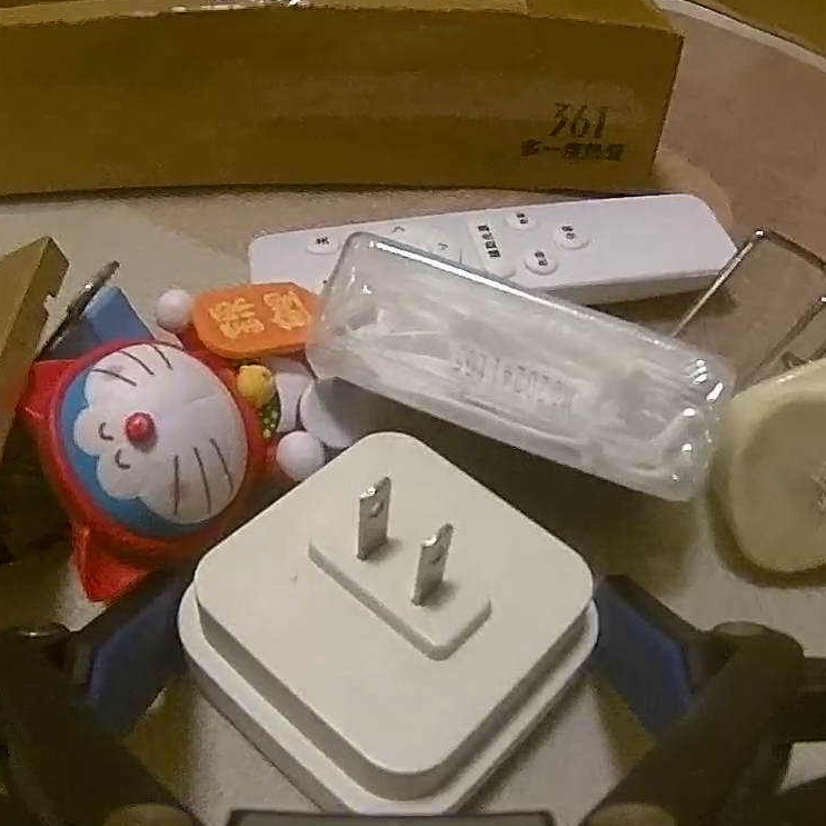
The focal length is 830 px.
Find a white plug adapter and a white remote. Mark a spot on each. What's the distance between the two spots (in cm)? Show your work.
White plug adapter: pixel (415, 684), depth: about 12.5 cm
White remote: pixel (525, 242), depth: about 23.9 cm
Gap across the image: about 9.6 cm
Depth gap = 23.9 - 12.5 = 11.4 cm
Straight-line distance = sqrt(gap across the image^2 + depth gap^2) = sqrt(9.6^2 + 11.4^2) = 14.9 cm
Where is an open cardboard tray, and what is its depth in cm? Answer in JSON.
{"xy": [212, 126], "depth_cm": 25.5}
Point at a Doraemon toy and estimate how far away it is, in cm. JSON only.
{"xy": [147, 449], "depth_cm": 14.7}
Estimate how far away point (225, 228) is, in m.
0.261
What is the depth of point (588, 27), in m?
0.239
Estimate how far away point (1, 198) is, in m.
0.269
